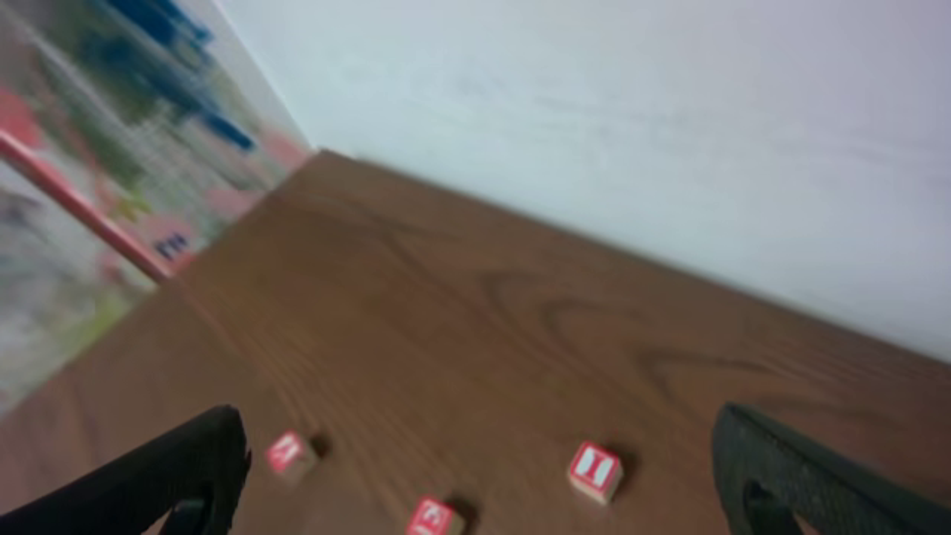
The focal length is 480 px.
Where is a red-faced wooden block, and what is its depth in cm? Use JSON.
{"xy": [291, 458], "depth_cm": 45.3}
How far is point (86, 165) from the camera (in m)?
0.90
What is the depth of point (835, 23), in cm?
28.2
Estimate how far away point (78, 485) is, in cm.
6.6
